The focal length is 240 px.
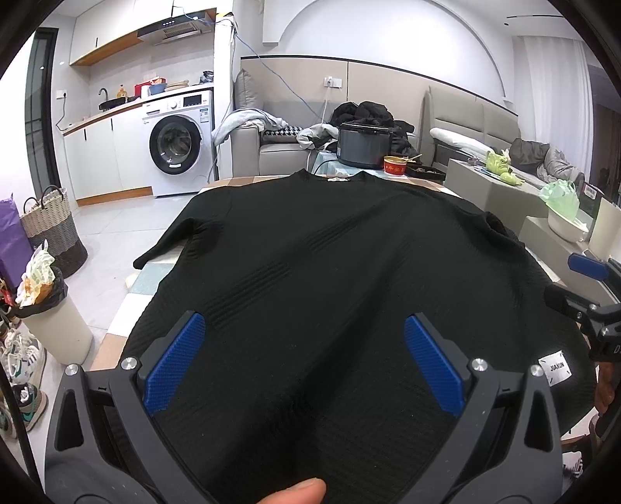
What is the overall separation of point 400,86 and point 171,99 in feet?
8.864

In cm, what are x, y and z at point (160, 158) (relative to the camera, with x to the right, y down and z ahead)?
(-138.8, -82.5, 186.7)

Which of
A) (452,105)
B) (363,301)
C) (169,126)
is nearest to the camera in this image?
(363,301)

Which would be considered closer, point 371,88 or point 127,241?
point 127,241

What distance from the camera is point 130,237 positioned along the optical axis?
1.491 m

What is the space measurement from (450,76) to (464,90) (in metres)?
0.348

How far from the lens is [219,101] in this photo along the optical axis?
5.698 feet

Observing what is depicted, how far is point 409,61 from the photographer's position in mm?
2255

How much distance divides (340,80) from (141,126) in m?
2.309

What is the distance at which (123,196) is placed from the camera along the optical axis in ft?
7.008

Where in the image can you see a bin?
[51, 310]

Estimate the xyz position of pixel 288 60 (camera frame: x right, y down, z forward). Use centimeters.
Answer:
(-19.5, -215.0, 217.2)

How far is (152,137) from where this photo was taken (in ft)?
5.698

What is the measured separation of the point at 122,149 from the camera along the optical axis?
1878 millimetres

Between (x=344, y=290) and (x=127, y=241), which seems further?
(x=127, y=241)

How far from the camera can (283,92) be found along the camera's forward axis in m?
2.333

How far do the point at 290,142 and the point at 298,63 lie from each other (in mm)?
1255

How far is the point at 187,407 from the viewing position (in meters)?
0.153

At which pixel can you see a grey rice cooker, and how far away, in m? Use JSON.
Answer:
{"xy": [363, 145], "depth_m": 1.254}
